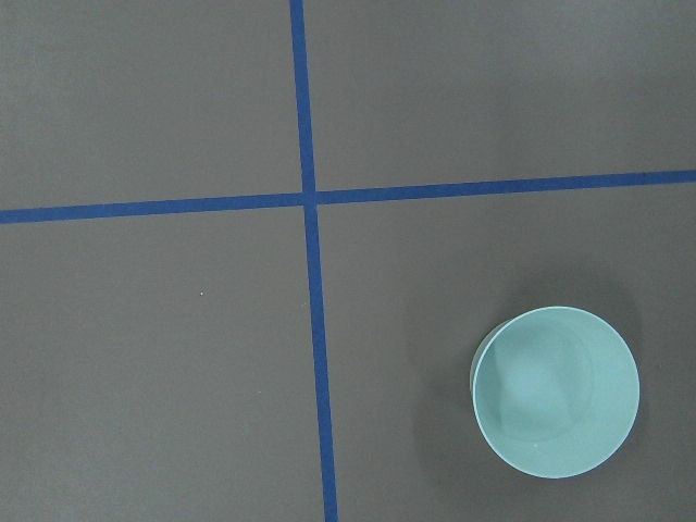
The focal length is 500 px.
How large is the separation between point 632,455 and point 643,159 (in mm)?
237

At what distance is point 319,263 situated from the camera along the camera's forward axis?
0.389m

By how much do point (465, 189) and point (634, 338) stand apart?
0.181 metres

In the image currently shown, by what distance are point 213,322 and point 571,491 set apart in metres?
0.312

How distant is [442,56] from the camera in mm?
393

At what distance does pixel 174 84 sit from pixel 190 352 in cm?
20.4

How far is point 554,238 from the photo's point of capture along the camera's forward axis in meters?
0.399

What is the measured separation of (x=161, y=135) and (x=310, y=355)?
7.95 inches

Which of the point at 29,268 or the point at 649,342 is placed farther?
the point at 649,342

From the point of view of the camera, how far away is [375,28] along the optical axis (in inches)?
15.38

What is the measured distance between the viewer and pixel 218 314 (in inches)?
15.15

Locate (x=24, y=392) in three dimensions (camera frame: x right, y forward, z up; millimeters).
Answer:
(-243, 377, -97)

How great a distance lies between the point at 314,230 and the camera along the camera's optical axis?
0.389 meters

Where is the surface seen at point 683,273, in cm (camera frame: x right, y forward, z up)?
(26.9, 40.4, -0.8)

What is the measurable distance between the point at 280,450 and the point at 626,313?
0.965ft

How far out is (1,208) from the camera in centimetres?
37.6

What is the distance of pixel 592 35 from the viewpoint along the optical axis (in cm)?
40.0

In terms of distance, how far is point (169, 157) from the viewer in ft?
1.255

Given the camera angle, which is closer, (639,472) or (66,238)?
(66,238)

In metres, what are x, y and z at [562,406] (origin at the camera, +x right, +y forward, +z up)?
(0.169, 0.397, -0.112)
